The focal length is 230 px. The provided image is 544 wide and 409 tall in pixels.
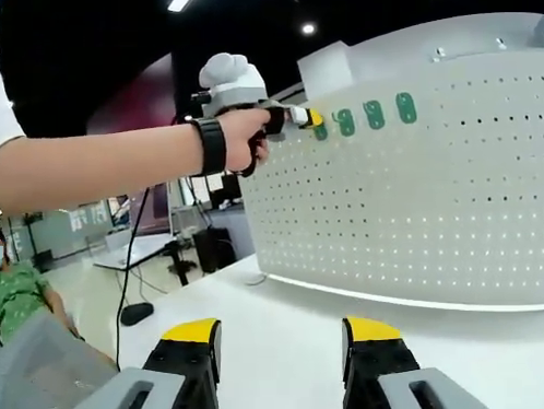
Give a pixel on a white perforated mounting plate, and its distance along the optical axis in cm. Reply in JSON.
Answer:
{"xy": [452, 194], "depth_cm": 24.3}

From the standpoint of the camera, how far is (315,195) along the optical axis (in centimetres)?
42.0

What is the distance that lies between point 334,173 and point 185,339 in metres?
0.350

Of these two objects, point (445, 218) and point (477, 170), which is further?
point (445, 218)

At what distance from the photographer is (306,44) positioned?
2.764 metres

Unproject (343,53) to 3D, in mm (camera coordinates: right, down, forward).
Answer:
(848, -1859, 2278)

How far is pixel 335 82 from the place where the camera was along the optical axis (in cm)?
245.7

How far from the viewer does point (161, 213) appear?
31.92 inches

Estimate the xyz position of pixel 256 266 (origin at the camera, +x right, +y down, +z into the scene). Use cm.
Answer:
(-4.9, 19.0, 69.2)

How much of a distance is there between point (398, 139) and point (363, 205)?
12.3cm

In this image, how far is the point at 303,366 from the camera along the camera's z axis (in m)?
0.255

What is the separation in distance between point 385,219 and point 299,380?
26.6cm

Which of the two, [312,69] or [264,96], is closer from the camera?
[264,96]

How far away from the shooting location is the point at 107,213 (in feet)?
15.578

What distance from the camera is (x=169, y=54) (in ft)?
2.084

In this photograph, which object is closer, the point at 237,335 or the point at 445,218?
the point at 445,218

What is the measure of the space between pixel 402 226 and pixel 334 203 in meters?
0.127

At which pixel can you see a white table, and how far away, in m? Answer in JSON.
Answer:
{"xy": [288, 347], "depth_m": 0.304}

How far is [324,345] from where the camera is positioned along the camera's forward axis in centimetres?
29.0
